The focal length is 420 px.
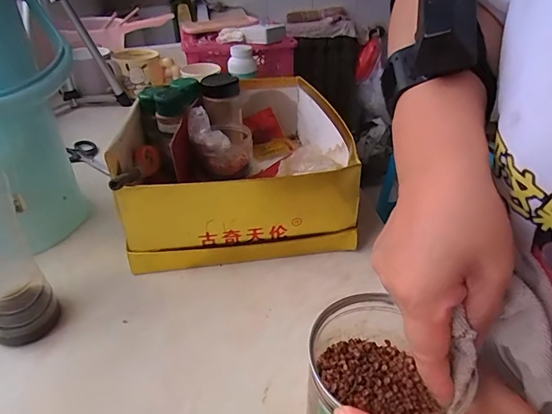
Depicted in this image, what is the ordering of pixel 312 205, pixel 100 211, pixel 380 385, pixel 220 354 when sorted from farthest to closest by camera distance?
pixel 100 211 > pixel 312 205 > pixel 220 354 > pixel 380 385

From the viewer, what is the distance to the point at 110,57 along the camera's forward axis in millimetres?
813

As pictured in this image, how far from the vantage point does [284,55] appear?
2.683 feet

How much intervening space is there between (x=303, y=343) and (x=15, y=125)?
1.021ft

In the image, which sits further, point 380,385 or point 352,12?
point 352,12

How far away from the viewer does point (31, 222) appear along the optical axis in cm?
44.2

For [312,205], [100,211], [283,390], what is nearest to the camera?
[283,390]

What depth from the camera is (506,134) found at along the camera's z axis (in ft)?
0.767

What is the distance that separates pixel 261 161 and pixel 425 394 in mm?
405

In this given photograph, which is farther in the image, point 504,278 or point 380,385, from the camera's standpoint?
point 380,385

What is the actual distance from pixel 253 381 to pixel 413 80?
25.2cm

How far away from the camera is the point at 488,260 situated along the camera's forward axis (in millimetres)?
225

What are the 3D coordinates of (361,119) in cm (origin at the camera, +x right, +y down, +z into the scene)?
(43.0, -44.3, 211.2)

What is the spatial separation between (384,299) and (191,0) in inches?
61.26

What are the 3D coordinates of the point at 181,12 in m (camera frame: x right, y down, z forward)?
(-0.354, -0.725, 1.555)

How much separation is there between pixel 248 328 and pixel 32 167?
0.269 meters

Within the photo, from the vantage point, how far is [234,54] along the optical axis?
741mm

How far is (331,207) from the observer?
16.61 inches

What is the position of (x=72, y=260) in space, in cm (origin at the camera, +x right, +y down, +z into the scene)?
(-21.3, 5.6, 43.7)

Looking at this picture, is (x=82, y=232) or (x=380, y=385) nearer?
(x=380, y=385)

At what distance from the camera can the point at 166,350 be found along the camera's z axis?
0.358 m

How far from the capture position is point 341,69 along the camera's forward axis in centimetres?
191.6

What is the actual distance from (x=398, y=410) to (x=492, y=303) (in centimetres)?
10.3
